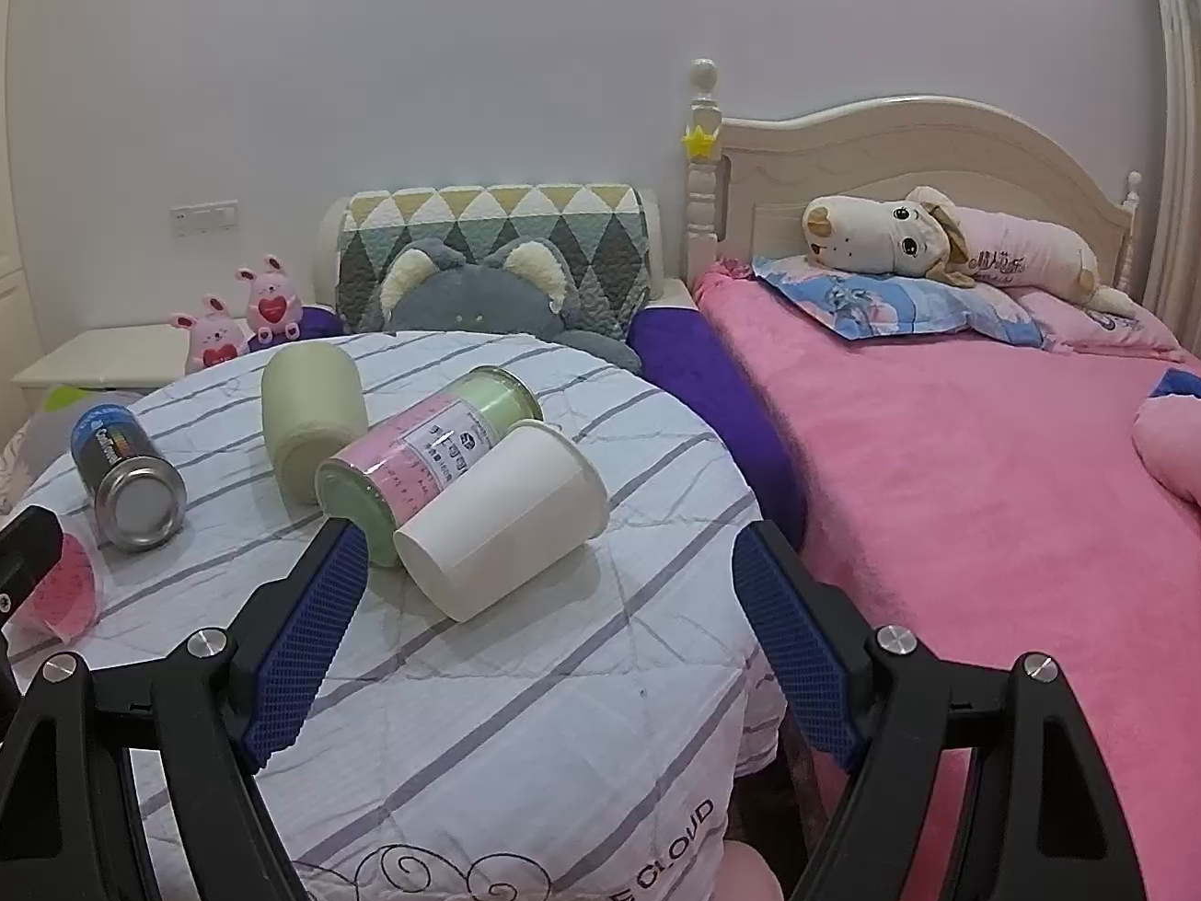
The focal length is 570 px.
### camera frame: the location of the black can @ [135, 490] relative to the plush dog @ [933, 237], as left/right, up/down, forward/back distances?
Left by 1080 millimetres, down by 374 millimetres and back by 734 millimetres.

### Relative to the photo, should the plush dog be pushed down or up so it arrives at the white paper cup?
Down.

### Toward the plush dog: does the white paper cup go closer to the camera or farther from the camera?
Farther.

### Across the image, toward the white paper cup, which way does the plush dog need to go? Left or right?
Left.

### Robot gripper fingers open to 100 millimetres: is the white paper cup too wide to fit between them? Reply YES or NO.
NO.

